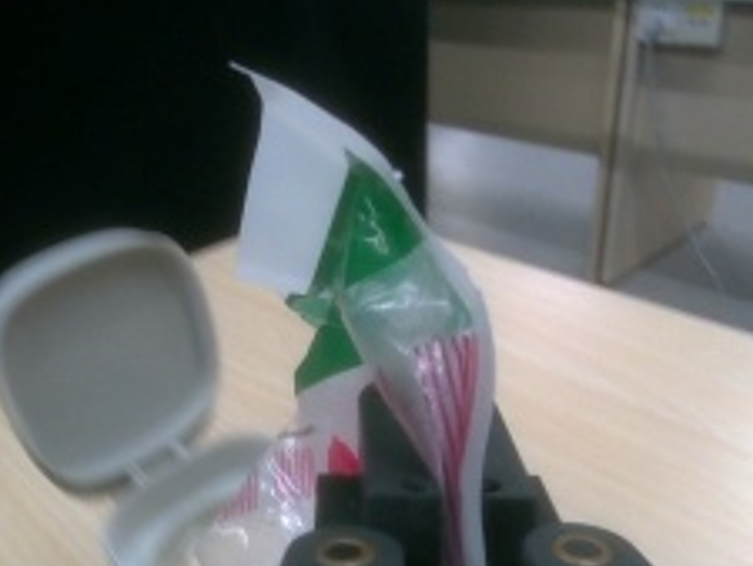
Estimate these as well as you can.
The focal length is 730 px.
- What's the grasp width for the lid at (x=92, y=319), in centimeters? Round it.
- 7 centimeters
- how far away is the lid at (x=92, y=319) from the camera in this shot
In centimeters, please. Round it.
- 22 centimeters
